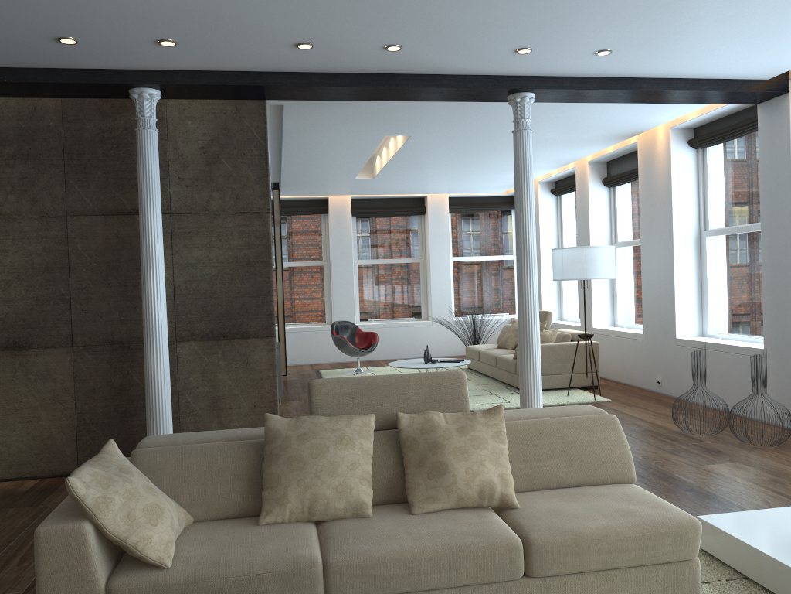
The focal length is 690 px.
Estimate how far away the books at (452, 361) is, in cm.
847.1
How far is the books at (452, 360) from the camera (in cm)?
849.3
